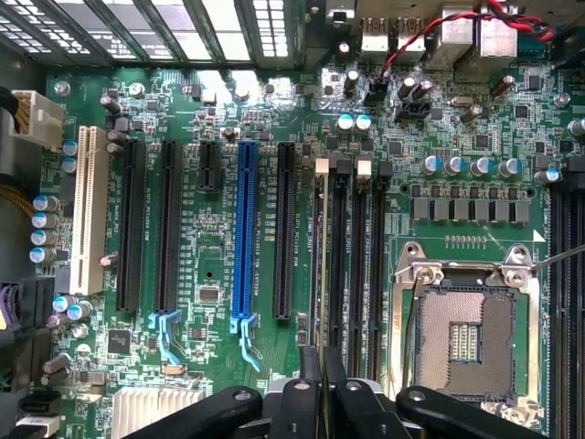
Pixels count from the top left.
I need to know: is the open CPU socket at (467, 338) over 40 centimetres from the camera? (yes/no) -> no
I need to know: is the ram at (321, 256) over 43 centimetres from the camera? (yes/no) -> no
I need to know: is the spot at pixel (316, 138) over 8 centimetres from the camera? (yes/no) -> yes
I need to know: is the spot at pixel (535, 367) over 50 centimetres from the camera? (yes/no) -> no
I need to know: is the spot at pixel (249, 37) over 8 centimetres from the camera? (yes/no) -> yes
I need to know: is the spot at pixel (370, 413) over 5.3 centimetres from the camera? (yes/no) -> yes
